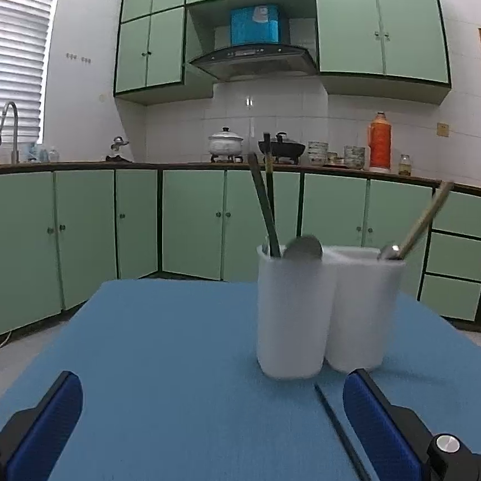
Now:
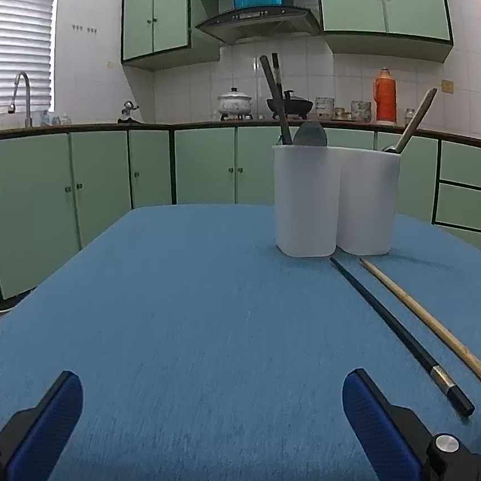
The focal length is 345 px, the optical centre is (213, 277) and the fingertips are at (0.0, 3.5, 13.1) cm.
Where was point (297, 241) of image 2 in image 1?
[280, 361]
